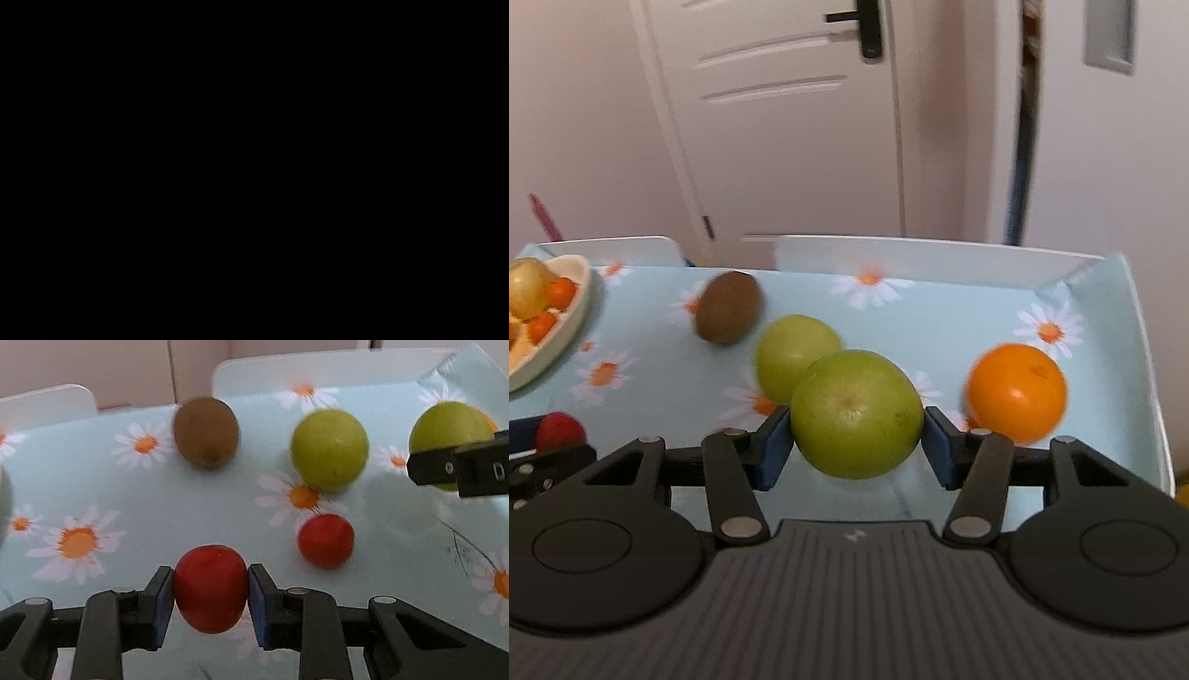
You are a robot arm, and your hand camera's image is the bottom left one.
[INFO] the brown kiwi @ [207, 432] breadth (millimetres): 48
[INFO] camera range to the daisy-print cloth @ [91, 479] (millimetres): 291
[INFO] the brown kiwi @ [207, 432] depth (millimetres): 278
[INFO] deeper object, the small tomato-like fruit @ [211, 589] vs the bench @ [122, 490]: bench
